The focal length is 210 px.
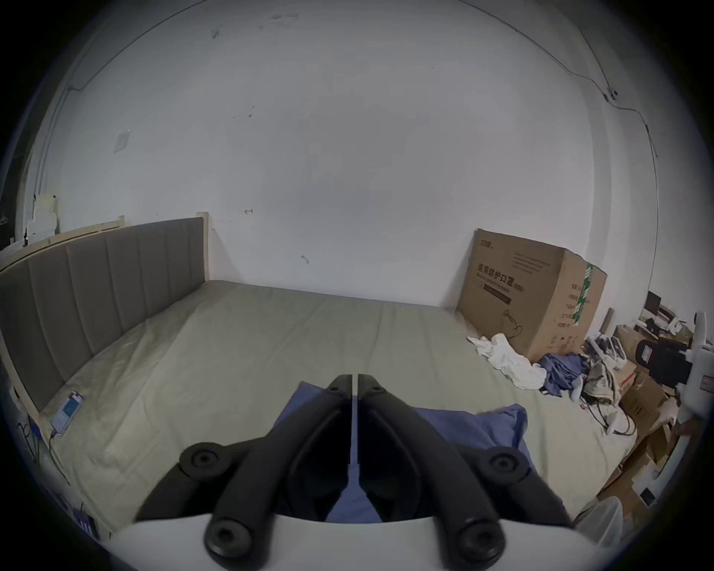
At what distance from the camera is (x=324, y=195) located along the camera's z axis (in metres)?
0.975

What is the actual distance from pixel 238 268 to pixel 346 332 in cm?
74.2

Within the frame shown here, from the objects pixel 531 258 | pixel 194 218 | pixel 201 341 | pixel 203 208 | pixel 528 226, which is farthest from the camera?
pixel 528 226

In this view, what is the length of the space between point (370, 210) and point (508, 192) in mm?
882

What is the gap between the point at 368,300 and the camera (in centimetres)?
111.1

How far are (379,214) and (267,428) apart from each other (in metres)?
0.986

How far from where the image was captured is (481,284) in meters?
1.001

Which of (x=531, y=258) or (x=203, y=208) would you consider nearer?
(x=531, y=258)

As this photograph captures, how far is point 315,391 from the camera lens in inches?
18.33

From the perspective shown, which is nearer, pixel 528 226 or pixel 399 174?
pixel 399 174

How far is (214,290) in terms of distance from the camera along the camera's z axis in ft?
3.011

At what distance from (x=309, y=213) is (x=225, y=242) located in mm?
507

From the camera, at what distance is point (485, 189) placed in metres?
0.989

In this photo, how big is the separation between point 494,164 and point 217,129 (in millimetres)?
1604

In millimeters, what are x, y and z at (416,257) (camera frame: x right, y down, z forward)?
(319, -154, 1106)

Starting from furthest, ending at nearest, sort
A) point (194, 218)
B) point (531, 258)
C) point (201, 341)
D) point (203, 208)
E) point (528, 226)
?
point (528, 226), point (203, 208), point (194, 218), point (531, 258), point (201, 341)

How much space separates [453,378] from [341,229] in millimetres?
827

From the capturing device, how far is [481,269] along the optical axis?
3.316ft

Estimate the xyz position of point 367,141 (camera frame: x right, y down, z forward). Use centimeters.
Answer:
(5.0, -72.2, 89.4)

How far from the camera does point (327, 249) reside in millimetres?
1065

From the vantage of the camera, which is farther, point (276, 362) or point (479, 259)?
point (479, 259)

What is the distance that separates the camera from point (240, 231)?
1.000 m

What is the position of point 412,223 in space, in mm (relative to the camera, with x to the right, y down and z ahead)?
(290, -327, 1045)
